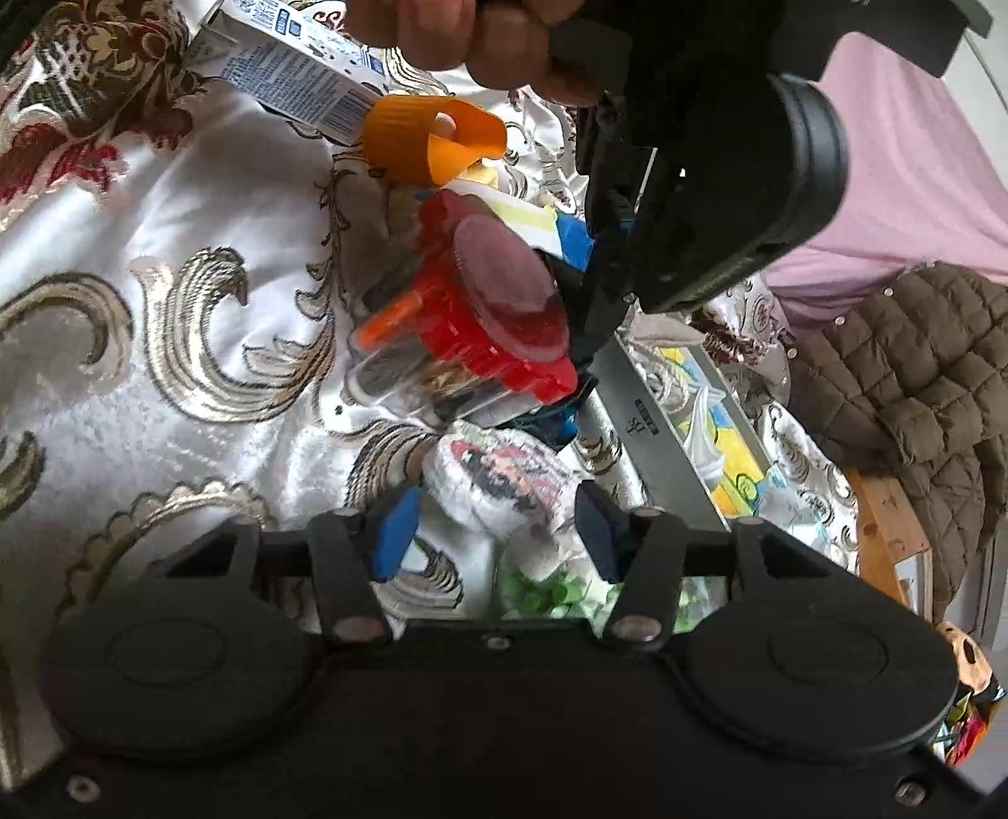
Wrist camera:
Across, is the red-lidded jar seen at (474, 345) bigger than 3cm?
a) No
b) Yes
b) Yes
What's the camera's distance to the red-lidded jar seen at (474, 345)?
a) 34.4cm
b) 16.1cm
b) 16.1cm
